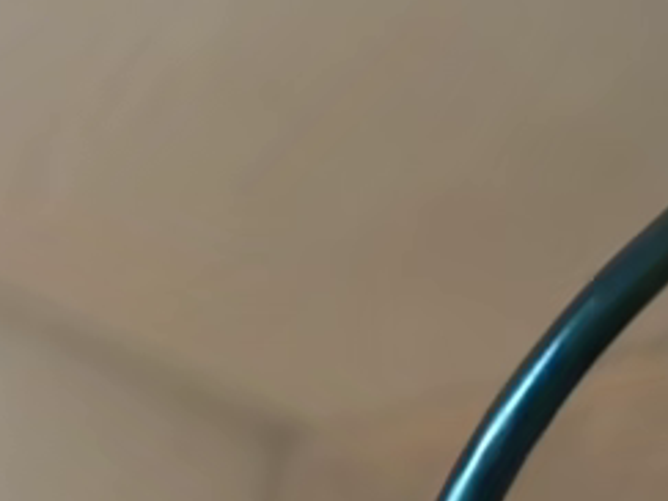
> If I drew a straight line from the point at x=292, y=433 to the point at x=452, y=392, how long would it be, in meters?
0.291
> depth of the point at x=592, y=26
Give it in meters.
0.458
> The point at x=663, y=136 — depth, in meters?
0.513
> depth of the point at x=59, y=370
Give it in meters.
1.085
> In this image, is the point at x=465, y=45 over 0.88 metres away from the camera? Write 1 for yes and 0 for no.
0
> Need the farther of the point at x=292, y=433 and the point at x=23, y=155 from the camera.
point at x=292, y=433
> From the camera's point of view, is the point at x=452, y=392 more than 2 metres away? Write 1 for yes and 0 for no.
0
